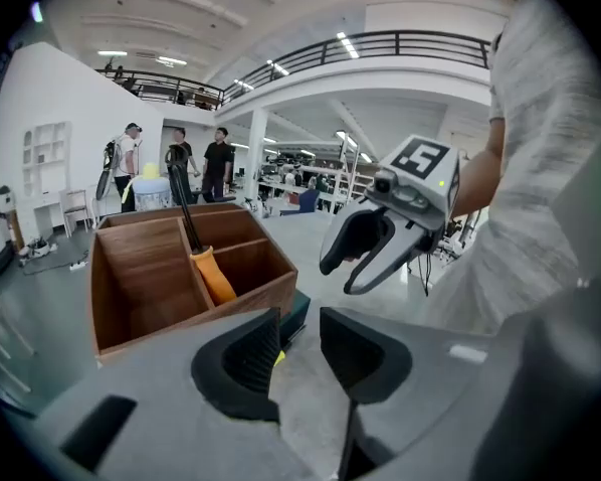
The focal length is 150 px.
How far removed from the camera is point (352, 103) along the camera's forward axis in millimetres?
2355

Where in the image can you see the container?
(180, 323)

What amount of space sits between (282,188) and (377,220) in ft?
9.574

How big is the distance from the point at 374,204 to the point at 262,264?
16.3 cm

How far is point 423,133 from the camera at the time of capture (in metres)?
2.509

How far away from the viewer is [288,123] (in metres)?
3.689

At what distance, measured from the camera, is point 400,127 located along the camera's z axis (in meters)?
2.691

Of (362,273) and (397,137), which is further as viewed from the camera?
(397,137)

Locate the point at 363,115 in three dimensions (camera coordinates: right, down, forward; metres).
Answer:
(1.459, -2.871, 2.715)

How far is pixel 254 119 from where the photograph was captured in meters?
2.630

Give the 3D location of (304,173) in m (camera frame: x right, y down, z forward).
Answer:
(0.070, -1.323, 2.833)

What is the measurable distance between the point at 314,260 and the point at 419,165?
0.399 m

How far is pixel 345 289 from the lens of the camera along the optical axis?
140 mm

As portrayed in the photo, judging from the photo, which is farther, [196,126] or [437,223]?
[196,126]

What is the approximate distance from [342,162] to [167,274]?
237.0 centimetres

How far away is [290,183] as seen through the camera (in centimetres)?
295.4

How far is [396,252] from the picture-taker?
13.0 centimetres

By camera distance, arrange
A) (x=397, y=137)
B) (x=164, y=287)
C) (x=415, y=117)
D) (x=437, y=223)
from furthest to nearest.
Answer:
1. (x=397, y=137)
2. (x=415, y=117)
3. (x=164, y=287)
4. (x=437, y=223)
